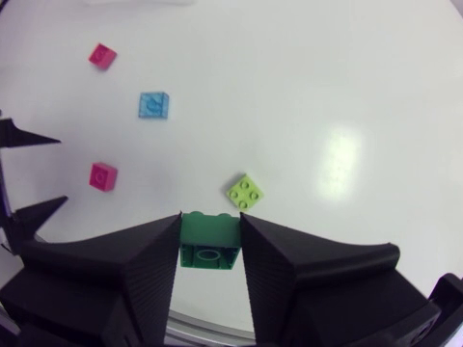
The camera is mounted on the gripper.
**Please report the distance between the lens and the lime brick near [245, 193]. Measure in meters. Answer in a sentence.**
The depth of the lime brick near [245, 193] is 0.242 m.

**Tell me if the lime brick near [245, 193] would slide into a 0.08 m opening without touching the sides. True or false?**
true

**i need the depth for the translucent blue brick near [154, 104]
Measure in meters. Answer in a sentence.**
The picture puts the translucent blue brick near [154, 104] at a depth of 0.251 m.

**Between the translucent blue brick near [154, 104] and the dark green brick near [206, 244], how far is it, in meters? Answer in a sentence.**
The actual distance between the dark green brick near [206, 244] and the translucent blue brick near [154, 104] is close to 0.197 m.

